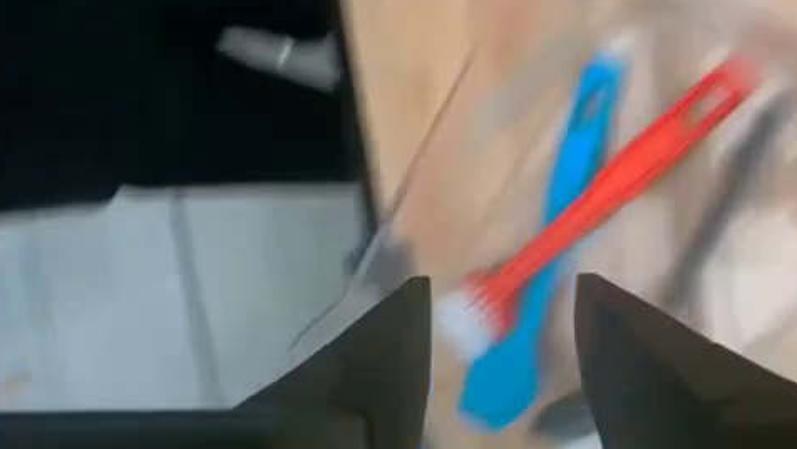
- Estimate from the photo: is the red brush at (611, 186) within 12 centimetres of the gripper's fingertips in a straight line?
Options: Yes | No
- No
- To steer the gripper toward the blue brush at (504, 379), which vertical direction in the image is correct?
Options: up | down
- down
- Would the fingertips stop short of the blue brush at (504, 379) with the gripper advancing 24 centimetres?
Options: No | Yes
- No
